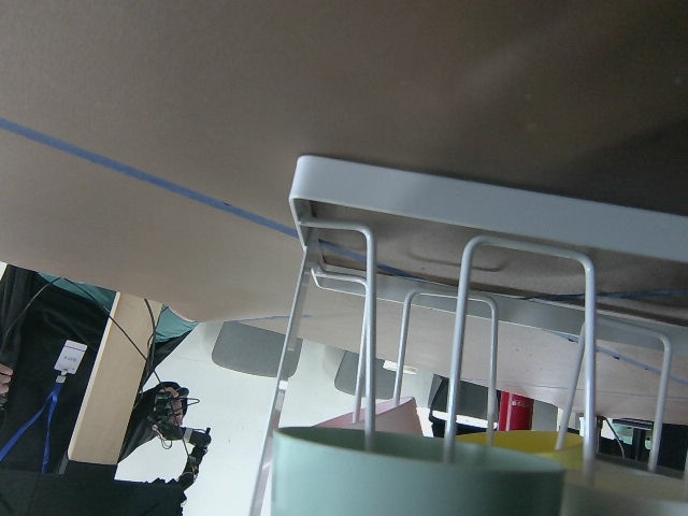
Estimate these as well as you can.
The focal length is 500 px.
Is the gap between the camera and point column 354, row 157 smaller than 13 inches? True or false? -> true
Camera distance of point column 79, row 431? Report lengths in inches. Roughly is fine. Number only. -> 41
Which of these is closer to the viewer: point column 98, row 384 or point column 665, row 174? -> point column 665, row 174
How far back from the lens is point column 148, row 58? Report lengths in inches. Roughly is fine. Number only. -> 5
Please tell me the depth of point column 124, row 170 as seen from the camera. Report lengths in inches. Roughly is fine. Number only. -> 8
Could you estimate how far point column 306, row 492 is from the camera? Report lengths in inches. Roughly is fine. Number only. -> 5
